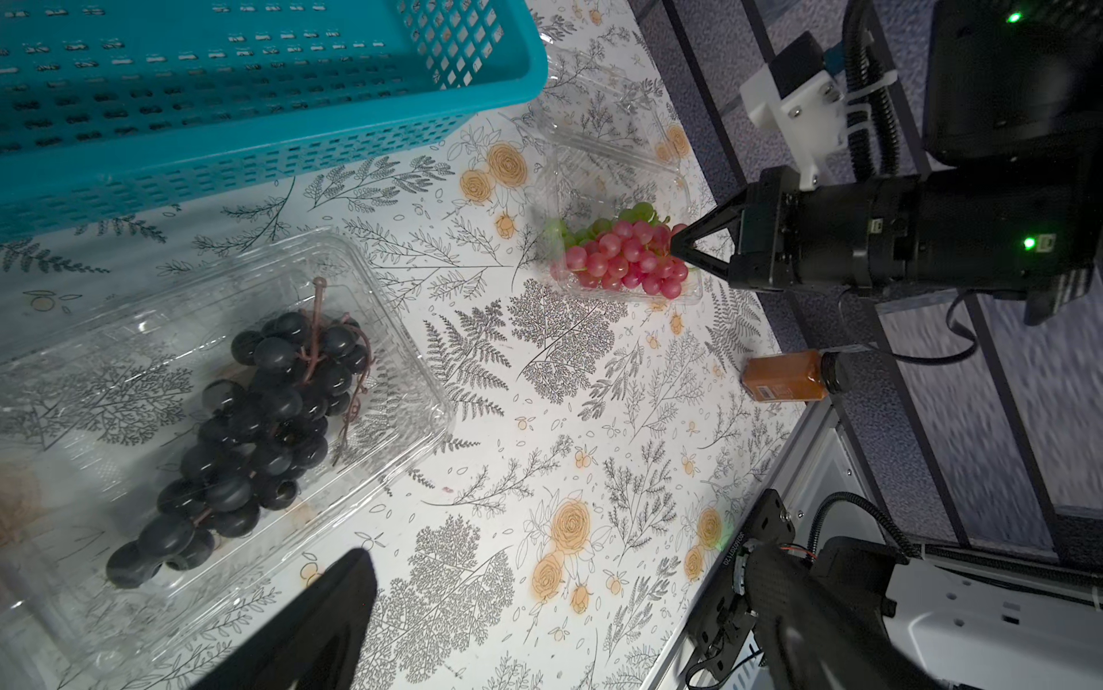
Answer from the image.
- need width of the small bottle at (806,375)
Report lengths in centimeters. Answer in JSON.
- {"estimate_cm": 5.0}
